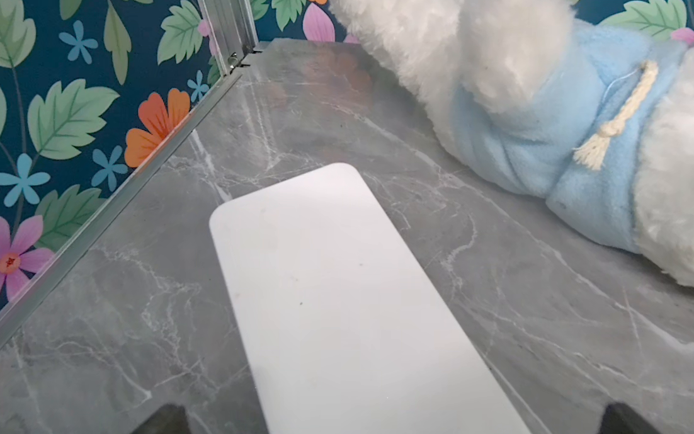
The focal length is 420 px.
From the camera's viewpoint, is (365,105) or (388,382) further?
(365,105)

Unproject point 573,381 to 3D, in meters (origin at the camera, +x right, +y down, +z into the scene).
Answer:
(0.101, 0.068, 0.180)

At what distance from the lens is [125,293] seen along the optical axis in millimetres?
253

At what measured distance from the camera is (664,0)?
0.337m

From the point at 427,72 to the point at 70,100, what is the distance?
270mm

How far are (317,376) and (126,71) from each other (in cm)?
34.0

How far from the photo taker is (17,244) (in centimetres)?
32.0

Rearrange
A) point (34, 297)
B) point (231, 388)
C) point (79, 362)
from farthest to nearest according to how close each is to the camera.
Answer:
point (34, 297), point (79, 362), point (231, 388)

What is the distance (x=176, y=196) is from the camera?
0.999 ft

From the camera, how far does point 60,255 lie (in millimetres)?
284

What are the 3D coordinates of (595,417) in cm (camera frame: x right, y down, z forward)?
(10.4, 7.8, 16.9)

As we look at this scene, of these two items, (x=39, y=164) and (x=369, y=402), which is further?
(x=39, y=164)

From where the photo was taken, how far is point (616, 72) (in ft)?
0.538

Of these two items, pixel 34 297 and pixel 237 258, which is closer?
pixel 237 258

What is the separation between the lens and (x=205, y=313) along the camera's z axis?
0.773 ft

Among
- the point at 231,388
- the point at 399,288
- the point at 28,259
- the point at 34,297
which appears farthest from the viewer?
the point at 28,259

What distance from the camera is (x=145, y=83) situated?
400mm

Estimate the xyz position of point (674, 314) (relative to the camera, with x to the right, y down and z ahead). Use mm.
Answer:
(161, 45, 190)

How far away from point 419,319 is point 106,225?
0.232m

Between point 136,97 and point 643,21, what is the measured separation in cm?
46.9

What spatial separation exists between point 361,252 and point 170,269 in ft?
0.453

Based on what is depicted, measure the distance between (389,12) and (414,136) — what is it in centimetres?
9.6

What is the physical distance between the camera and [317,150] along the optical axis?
31.8cm
